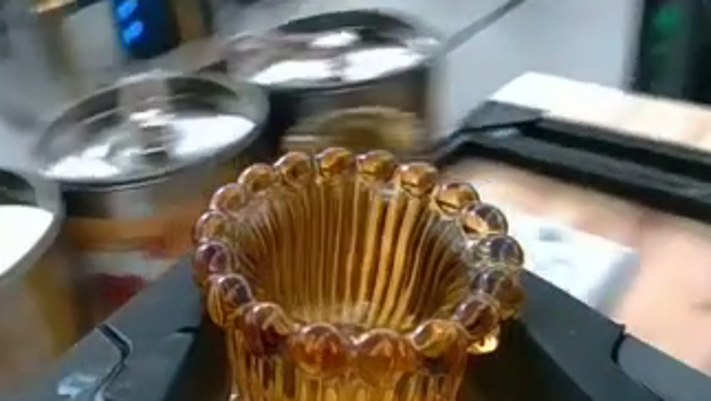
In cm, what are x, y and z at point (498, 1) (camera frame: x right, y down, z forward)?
(65.9, -93.1, 336.6)

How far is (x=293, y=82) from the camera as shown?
254 mm

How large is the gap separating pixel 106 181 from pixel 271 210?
122mm

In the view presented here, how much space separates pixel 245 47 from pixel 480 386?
0.212 metres

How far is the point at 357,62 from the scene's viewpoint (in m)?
0.269

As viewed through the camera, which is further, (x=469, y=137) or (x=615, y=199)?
(x=469, y=137)

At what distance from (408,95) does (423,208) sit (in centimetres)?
16.3

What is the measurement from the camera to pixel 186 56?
3.193m

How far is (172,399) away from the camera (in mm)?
63

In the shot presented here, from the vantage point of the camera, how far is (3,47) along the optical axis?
11.358 ft

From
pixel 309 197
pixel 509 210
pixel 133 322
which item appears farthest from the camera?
pixel 509 210

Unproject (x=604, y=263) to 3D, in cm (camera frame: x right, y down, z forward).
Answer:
(9.8, 2.5, 29.8)

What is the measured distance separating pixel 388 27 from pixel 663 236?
358 mm

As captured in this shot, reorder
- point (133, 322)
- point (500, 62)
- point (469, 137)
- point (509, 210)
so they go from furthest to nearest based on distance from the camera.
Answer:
point (500, 62) → point (469, 137) → point (509, 210) → point (133, 322)

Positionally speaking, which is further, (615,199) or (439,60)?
(615,199)

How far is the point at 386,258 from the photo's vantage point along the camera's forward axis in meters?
0.098

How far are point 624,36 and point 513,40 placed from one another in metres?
0.426

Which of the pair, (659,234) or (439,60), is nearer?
(439,60)

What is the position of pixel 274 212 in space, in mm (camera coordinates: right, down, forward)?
(-11, 2, 97)

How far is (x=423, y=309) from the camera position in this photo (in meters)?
0.095

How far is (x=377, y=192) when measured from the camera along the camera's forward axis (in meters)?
0.098

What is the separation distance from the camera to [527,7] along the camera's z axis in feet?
10.869

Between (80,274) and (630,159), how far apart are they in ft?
1.704
